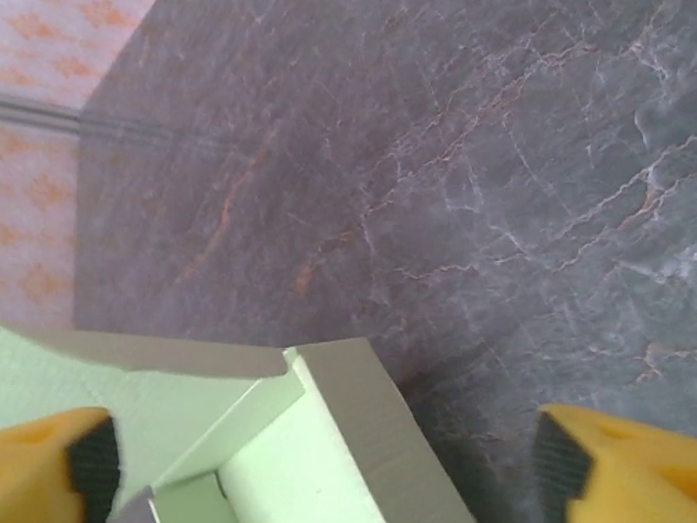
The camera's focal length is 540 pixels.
The axial distance from the jaws to the paper box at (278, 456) is 12.0 cm.
The paper box is positioned to the gripper's left.
The gripper's vertical error to the paper box, expressed in its own frame, is 14.4 cm down.
